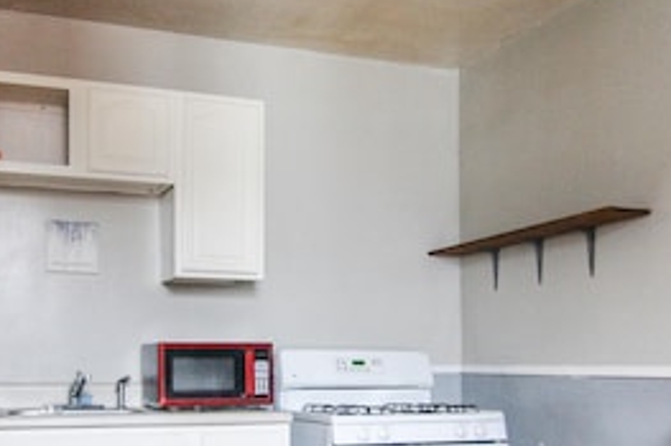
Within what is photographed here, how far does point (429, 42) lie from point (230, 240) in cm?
139

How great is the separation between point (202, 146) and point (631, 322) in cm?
186

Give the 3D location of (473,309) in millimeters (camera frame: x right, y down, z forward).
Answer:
(684, 443, 4159)

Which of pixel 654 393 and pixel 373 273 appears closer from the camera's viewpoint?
pixel 654 393

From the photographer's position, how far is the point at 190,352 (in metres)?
3.41

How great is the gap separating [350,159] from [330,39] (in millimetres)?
578

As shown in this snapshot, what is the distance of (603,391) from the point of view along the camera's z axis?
3.21m

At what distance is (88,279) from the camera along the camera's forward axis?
11.7 ft

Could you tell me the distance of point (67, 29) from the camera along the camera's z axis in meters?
3.71

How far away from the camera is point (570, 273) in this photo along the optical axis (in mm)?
3475

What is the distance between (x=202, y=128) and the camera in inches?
140

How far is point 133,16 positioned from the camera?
3.70m

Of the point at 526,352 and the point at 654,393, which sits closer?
the point at 654,393

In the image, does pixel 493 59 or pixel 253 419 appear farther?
pixel 493 59

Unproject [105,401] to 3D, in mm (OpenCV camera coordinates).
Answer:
(-996, 774, 3476)

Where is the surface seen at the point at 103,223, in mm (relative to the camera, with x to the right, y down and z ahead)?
(-1029, 5, 3629)

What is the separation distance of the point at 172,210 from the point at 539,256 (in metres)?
1.61

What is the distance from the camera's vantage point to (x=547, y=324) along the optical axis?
3.60m

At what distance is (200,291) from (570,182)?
1.68 m

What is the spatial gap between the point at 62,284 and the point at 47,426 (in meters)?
0.82

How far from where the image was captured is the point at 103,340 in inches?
140
